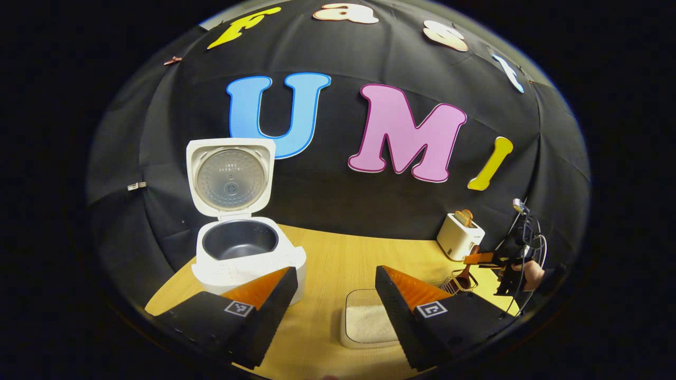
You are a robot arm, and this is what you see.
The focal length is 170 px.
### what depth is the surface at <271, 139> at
around 17.7 inches

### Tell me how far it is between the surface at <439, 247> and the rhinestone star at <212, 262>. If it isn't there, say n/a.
n/a

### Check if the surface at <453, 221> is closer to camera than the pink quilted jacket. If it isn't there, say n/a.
n/a

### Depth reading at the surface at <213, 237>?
around 14.1 inches

